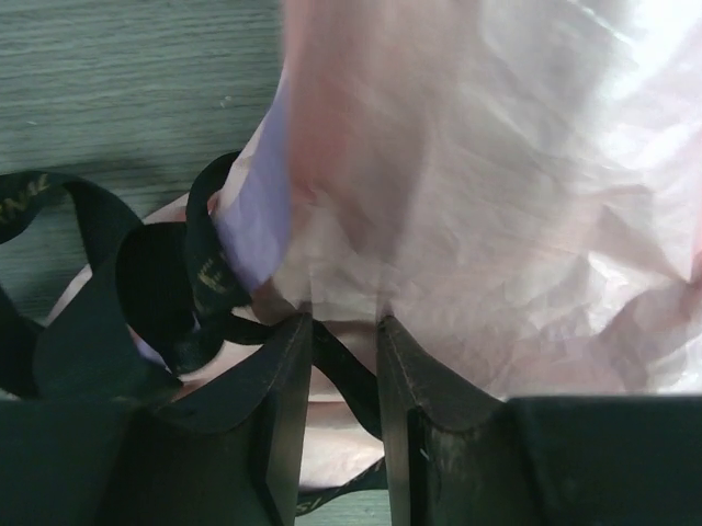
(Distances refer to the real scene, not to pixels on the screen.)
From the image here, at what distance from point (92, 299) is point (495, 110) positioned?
0.478 ft

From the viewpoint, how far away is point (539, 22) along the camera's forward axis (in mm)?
152

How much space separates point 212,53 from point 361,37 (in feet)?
0.173

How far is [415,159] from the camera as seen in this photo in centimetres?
16.0

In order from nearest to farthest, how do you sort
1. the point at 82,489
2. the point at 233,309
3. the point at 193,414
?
the point at 82,489 < the point at 193,414 < the point at 233,309

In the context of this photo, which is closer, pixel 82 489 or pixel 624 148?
pixel 82 489

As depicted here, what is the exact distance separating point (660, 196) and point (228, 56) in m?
0.162

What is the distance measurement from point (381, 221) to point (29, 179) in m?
0.123

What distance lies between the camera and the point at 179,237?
15.9cm

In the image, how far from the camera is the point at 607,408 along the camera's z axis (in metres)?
0.034

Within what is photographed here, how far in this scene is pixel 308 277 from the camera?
0.159 meters

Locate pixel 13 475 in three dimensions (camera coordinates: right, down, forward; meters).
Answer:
(-0.022, 0.014, 0.031)

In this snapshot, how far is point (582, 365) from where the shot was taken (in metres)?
0.175

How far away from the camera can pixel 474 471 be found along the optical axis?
0.047 m

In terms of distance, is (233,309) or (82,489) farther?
(233,309)

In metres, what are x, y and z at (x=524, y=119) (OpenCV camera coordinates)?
(0.058, -0.048, 0.159)

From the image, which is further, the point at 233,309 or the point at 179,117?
the point at 179,117

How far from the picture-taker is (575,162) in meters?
0.164

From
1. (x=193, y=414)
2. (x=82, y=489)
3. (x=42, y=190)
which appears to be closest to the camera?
(x=82, y=489)

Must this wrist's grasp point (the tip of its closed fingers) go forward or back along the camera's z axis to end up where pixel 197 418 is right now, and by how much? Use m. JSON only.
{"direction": "back", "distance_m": 0.078}

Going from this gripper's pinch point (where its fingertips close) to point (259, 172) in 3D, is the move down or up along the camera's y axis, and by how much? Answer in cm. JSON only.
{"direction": "up", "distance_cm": 4.6}

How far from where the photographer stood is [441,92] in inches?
6.15

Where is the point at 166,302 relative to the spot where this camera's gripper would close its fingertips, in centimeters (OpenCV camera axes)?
(-5.8, -0.7, 0.7)

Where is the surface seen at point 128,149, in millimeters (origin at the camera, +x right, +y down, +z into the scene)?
(-83, -42, 176)

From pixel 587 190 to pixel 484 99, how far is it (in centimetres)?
5.0

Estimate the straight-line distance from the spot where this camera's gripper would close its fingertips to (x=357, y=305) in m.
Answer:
0.015

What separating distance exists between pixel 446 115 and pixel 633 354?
0.112m
